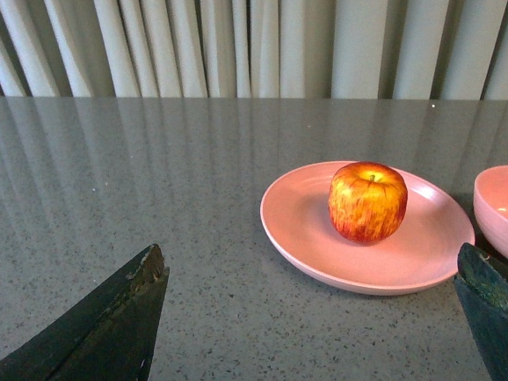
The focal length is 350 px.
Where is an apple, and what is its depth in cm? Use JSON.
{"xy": [367, 196], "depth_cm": 28.9}
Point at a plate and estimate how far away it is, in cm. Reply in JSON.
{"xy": [412, 260], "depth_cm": 30.7}
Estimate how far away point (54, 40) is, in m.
0.68
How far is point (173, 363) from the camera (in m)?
0.23
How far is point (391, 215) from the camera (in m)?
0.29
